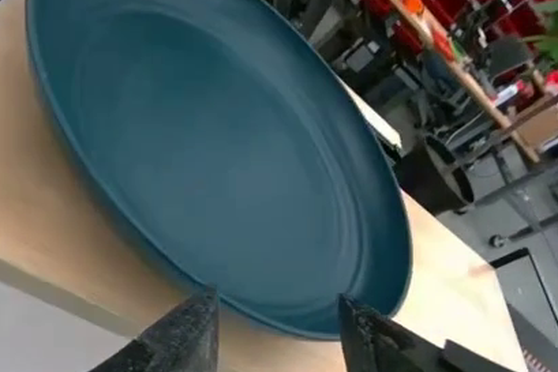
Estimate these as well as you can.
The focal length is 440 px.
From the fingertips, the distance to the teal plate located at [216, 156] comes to 10 cm.
